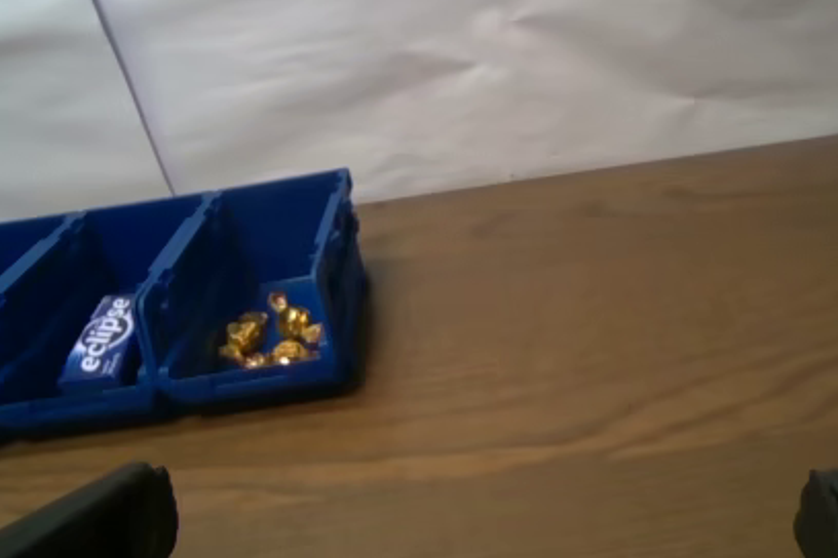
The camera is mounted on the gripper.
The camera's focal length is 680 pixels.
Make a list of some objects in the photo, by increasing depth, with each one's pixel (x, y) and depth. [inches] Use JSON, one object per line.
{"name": "blue eclipse gum box", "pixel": [103, 355], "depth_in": 14.9}
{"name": "blue plastic bin", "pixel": [296, 236], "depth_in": 19.6}

